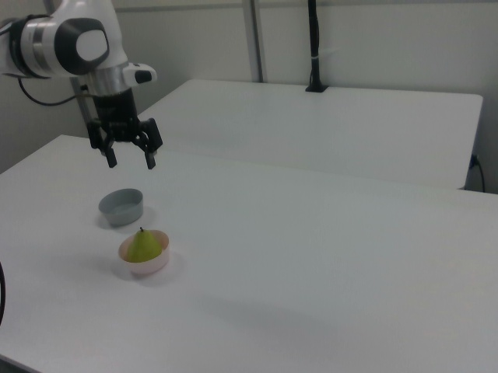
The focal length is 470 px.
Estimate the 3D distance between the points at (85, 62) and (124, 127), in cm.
18.4
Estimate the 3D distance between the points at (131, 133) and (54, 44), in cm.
24.0
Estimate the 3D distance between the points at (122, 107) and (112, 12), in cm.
17.1
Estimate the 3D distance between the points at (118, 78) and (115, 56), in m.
0.039
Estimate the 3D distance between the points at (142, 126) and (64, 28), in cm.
23.9
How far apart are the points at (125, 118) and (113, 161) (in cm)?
13.0
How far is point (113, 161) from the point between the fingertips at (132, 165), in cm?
4.5
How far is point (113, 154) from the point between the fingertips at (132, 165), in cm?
5.0
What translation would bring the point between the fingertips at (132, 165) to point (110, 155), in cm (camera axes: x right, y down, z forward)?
-4.6, -2.3, -0.3
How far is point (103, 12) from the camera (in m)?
0.818
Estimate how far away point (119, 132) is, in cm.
94.4
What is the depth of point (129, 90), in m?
0.923
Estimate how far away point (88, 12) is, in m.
0.793
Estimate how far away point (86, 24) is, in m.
0.775
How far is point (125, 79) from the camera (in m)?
0.878
